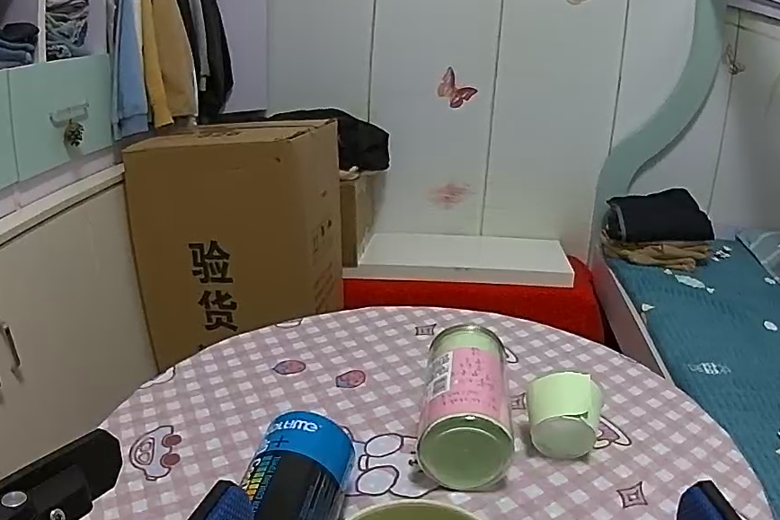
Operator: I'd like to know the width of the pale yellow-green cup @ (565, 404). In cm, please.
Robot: ~5.5 cm
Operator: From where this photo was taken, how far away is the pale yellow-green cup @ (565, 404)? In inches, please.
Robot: ~15.8 in
